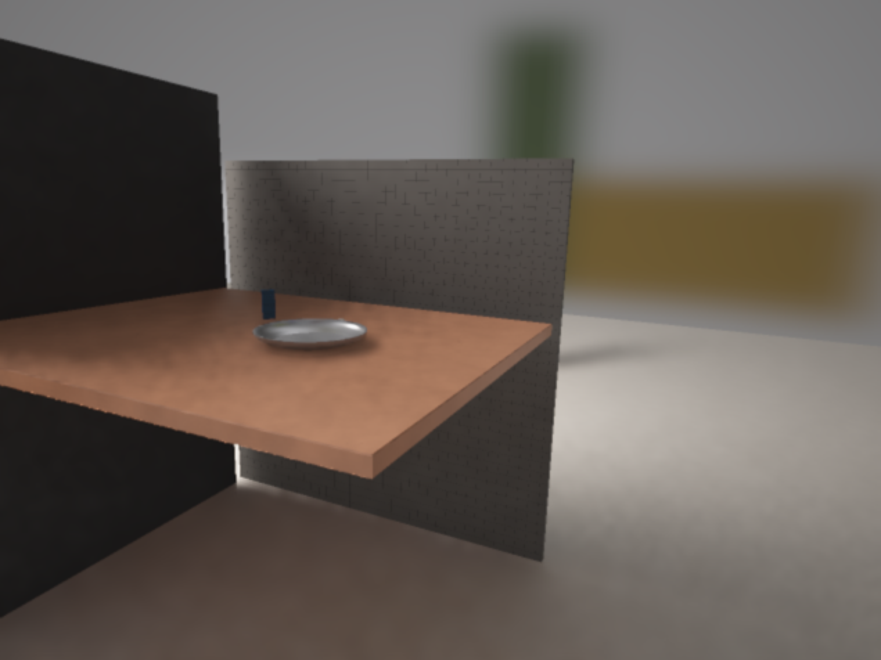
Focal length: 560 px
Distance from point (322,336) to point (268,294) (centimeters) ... 26
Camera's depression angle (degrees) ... 12
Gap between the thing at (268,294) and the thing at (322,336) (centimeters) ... 16
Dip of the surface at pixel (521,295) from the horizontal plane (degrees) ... 90
